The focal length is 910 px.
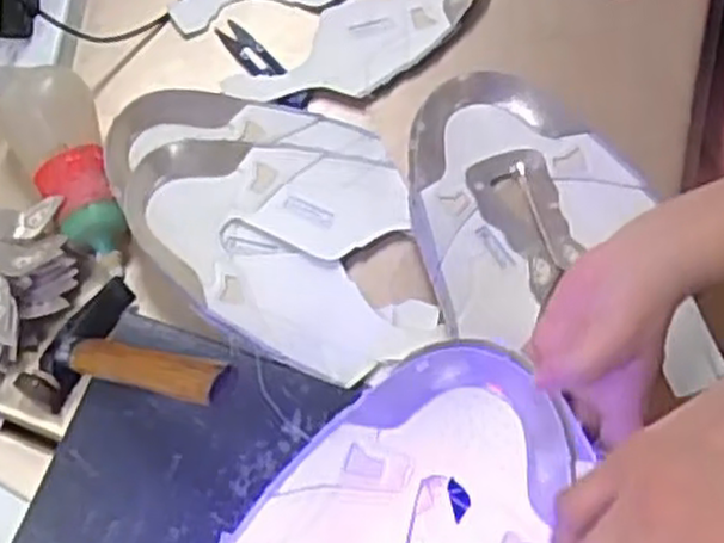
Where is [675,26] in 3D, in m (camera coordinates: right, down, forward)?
(0.247, -0.194, 0.725)

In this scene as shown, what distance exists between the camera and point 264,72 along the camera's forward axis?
2.233ft

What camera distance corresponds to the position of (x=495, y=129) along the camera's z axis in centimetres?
66.0

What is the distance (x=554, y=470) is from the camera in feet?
1.680

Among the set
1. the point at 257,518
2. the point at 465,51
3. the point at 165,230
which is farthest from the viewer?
the point at 465,51

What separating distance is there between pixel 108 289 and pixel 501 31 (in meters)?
0.363

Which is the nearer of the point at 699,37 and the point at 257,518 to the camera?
the point at 257,518

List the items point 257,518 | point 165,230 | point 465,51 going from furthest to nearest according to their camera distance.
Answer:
point 465,51 > point 165,230 > point 257,518

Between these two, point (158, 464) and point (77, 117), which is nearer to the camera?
point (158, 464)

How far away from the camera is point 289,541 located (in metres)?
0.524

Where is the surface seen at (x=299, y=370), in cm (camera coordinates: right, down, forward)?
(-4.0, 6.0, 57.3)

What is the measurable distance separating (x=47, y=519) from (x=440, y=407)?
0.235 metres

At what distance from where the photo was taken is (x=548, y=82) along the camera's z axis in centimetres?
68.4

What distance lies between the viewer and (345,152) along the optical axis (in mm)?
653

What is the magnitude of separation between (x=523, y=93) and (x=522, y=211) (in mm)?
90

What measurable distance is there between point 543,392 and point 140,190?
11.19 inches

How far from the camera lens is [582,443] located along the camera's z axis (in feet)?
1.700

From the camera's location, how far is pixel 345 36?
27.58 inches

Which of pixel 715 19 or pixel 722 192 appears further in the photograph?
pixel 715 19

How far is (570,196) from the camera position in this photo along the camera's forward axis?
0.652 m

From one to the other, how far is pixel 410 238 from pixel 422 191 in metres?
0.033

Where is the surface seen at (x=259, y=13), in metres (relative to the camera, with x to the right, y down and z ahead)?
(-0.081, -0.205, 0.702)

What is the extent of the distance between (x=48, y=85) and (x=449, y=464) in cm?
36.0
